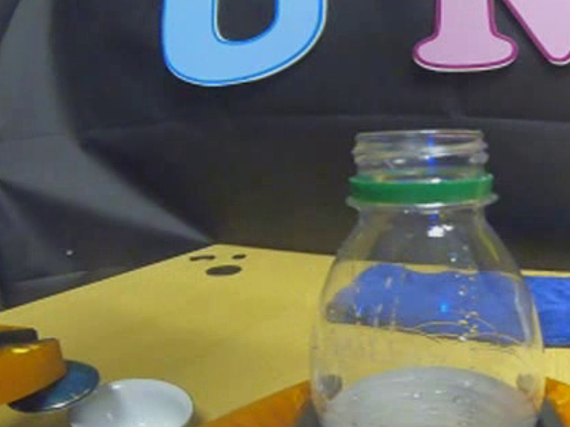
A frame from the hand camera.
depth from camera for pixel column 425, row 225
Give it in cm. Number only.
11
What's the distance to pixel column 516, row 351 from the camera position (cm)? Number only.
10
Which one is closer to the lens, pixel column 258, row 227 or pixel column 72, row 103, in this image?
pixel column 258, row 227
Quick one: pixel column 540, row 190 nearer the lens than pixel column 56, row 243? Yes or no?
yes
